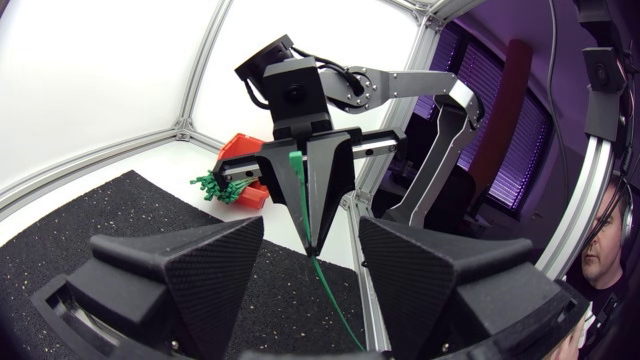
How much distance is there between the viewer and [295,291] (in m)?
0.34

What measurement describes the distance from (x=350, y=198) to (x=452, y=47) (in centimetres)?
262.4

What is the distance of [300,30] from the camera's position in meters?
0.68

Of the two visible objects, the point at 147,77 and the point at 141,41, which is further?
the point at 147,77

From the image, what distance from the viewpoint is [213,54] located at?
2.358ft

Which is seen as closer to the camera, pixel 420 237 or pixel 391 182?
pixel 420 237

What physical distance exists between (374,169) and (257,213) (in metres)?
0.42

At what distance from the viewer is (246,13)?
67.1 centimetres

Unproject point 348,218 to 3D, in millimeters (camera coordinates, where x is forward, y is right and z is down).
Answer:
(702, 121, 177)

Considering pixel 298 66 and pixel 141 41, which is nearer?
pixel 298 66

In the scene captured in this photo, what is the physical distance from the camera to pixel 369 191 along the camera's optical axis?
30.72 inches

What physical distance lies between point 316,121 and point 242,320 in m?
0.28

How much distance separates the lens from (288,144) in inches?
6.81

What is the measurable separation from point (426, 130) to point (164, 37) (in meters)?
1.85

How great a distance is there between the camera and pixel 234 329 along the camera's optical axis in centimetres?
23.1

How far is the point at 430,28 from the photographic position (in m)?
0.61

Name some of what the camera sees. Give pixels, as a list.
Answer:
- tie [296, 161]

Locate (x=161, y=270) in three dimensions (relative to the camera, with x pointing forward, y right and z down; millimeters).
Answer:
(37, -32, 23)
